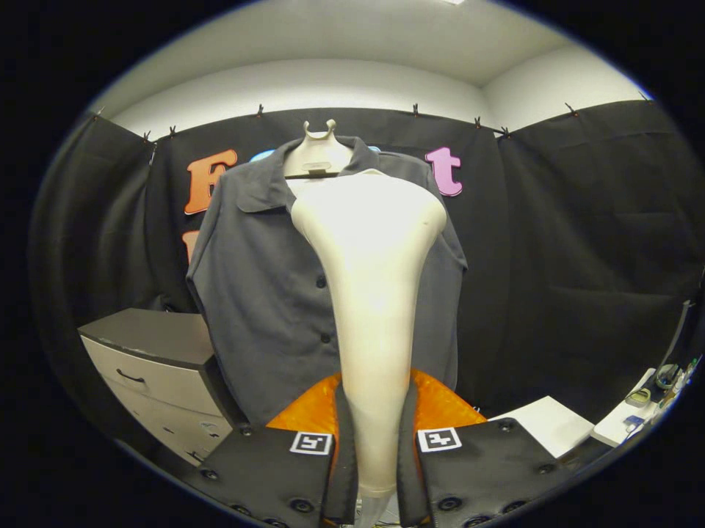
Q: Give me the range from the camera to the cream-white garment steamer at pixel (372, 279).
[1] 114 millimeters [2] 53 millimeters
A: 1
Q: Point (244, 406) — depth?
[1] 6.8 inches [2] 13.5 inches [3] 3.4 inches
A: 2
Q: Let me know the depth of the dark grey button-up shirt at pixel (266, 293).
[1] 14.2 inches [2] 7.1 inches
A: 1
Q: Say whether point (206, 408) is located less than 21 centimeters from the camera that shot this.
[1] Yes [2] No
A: 2
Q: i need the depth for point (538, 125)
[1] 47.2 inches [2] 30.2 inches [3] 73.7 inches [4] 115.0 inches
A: 2
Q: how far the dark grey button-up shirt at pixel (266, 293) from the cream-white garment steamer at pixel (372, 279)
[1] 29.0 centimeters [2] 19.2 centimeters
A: 1
